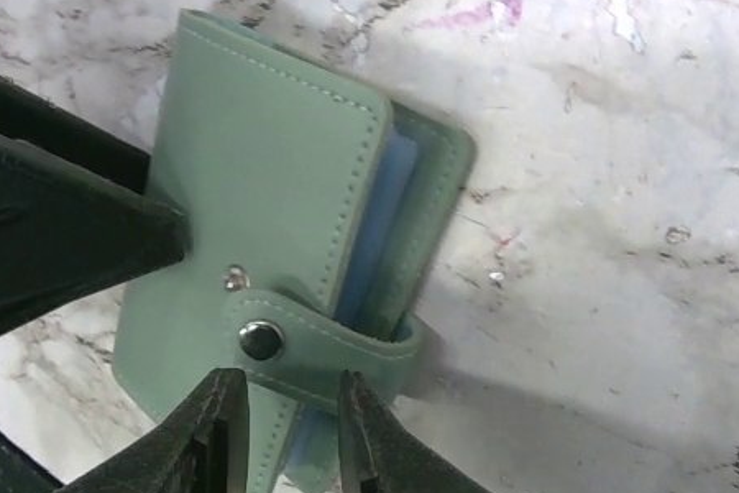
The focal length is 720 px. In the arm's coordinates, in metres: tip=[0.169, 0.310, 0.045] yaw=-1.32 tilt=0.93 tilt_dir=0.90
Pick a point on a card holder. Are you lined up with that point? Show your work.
Card holder: pixel (270, 127)
Going straight down, the gripper lands at: (310, 379)
Error right in the image ≈ -0.012 m
Error up in the image ≈ 0.054 m
Image right, in the arm's axes = (cos(yaw), sin(yaw)) = (cos(-1.32), sin(-1.32)) = (0.248, -0.969)
Image up, in the arm's axes = (-sin(yaw), cos(yaw)) = (0.969, 0.248)
Move = error right * image right + error up * image up = -0.012 * (0.248, -0.969) + 0.054 * (0.969, 0.248) = (0.049, 0.025) m
New position = tip + move = (0.169, 0.310) + (0.049, 0.025) = (0.218, 0.335) m
Length of the move = sqrt(0.049^2 + 0.025^2) = 0.055 m
Lined up (within 0.02 m)? 0.055 >= 0.02, so no
